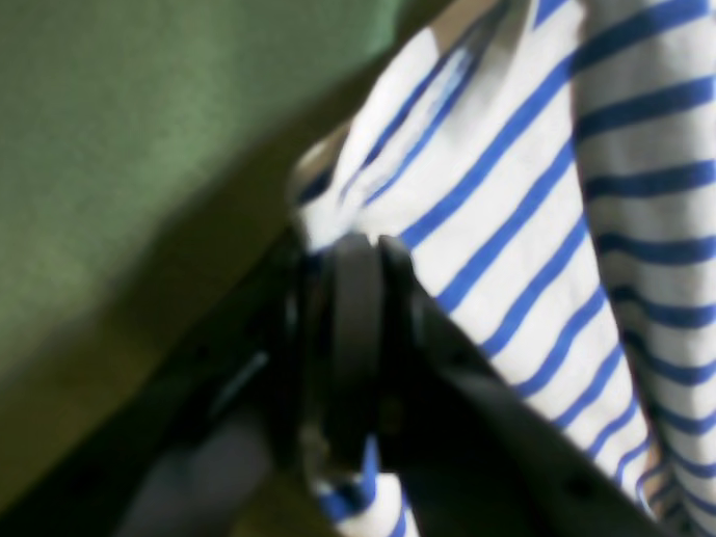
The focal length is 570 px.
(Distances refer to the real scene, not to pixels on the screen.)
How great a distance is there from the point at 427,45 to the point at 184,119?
0.196ft

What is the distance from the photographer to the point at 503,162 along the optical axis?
149 millimetres

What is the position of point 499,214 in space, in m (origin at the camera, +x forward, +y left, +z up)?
(0.151, -0.036, 0.014)

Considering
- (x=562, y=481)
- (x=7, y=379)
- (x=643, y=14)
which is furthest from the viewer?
(x=643, y=14)

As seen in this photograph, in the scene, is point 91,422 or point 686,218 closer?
point 91,422

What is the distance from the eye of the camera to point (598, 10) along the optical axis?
152 mm

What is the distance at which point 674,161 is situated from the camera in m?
0.156

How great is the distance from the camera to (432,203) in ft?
0.459

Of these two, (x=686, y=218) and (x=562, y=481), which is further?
(x=686, y=218)

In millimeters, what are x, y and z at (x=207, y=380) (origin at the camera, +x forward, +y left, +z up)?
(76, 21, -15)

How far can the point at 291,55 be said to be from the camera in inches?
5.46

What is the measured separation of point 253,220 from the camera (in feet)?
0.442

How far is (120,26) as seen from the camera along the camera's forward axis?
12.1cm

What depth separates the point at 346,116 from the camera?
14.5 cm

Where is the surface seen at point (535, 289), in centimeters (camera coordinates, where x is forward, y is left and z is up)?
(15.8, -4.8, -0.6)

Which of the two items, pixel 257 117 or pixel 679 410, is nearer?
pixel 257 117

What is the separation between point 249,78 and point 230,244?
0.129ft

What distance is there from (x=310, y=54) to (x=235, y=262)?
0.054 meters

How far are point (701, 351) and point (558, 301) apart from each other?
0.048 m

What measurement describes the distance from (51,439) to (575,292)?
0.459 ft

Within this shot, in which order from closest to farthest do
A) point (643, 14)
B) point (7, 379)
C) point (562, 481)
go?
1. point (562, 481)
2. point (7, 379)
3. point (643, 14)

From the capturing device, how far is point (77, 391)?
11.7 cm

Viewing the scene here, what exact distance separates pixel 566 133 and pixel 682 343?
71 millimetres
